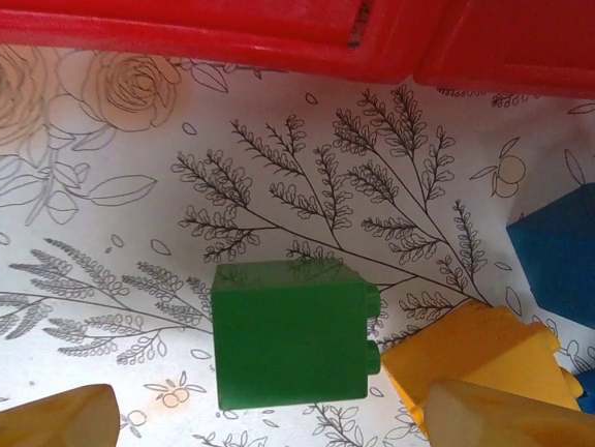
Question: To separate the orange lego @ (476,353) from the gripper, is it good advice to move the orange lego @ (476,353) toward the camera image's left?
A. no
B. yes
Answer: A. no

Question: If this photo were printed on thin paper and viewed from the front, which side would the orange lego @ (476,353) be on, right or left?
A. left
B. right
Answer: B. right

